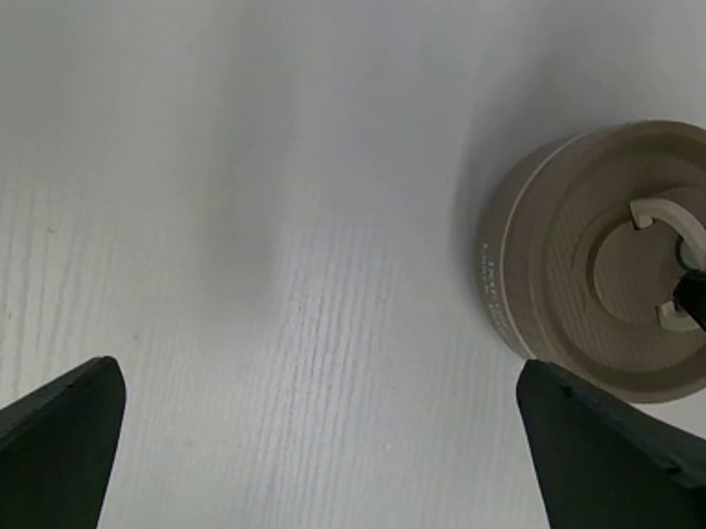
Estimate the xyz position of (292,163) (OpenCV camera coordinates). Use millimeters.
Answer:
(-27, -44, 318)

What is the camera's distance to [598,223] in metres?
0.29

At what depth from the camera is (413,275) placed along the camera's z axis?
333 mm

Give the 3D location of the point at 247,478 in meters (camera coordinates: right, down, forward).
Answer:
(-0.048, 0.097, 0.323)

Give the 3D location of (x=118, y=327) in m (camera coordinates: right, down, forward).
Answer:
(-0.101, 0.027, 0.306)

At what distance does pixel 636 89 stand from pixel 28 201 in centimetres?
28.3

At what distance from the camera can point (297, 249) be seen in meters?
0.32

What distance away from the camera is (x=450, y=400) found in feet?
1.12

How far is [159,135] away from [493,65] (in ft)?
0.51

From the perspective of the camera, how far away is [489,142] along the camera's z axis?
13.27 inches

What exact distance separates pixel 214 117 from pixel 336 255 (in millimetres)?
80

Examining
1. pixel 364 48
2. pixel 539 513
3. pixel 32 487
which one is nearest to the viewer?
pixel 32 487

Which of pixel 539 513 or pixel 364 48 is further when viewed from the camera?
pixel 539 513

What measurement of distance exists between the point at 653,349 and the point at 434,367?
0.10 metres

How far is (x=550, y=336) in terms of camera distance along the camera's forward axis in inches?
11.09

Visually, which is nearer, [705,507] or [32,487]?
[705,507]

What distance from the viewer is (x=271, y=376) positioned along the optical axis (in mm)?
322

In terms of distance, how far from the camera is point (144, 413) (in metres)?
0.31

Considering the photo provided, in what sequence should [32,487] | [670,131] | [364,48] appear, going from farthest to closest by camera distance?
[364,48]
[670,131]
[32,487]

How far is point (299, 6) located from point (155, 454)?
0.21 meters

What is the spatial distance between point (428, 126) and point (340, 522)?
189mm

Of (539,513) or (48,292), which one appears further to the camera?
(539,513)

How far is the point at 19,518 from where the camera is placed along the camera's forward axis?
0.322 ft
